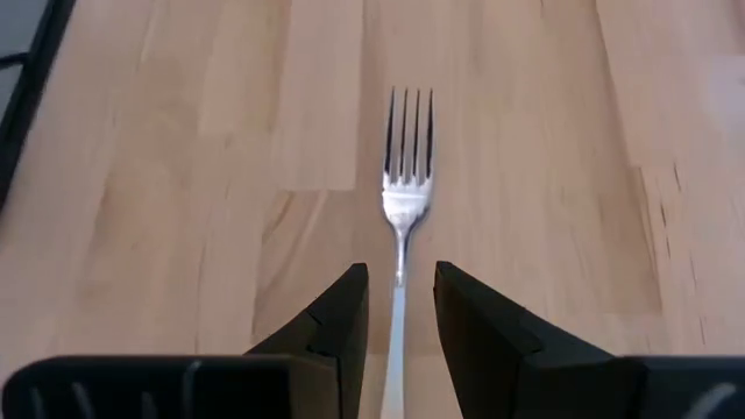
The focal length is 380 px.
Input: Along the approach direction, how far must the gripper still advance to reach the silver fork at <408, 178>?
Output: 3.5 inches
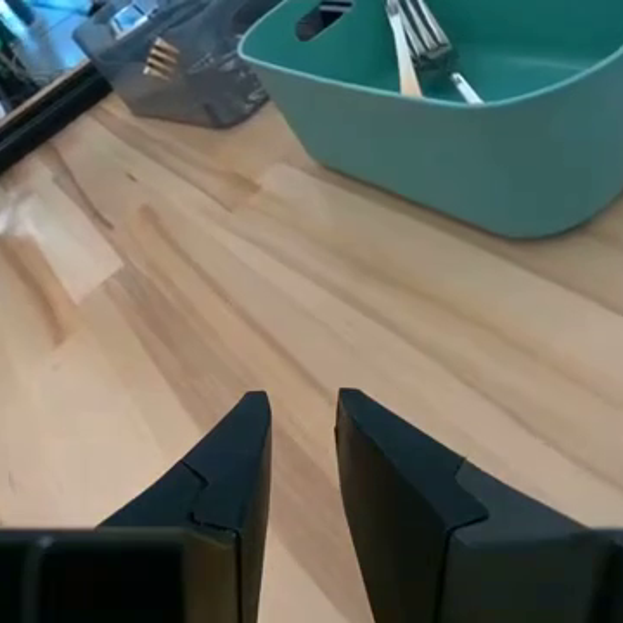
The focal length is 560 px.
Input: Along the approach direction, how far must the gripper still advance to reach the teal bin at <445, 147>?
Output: 5.0 inches
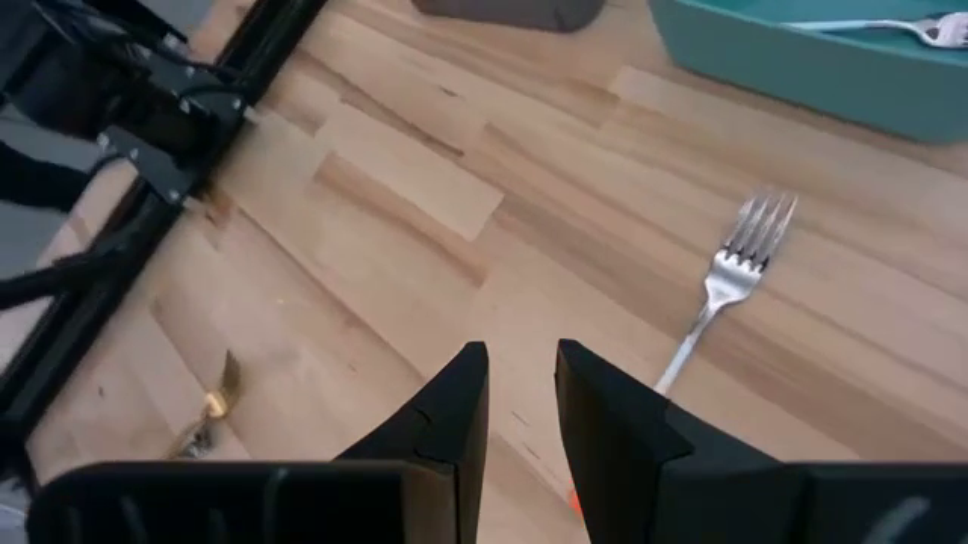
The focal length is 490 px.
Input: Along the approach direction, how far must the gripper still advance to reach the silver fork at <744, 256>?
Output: 6.3 inches
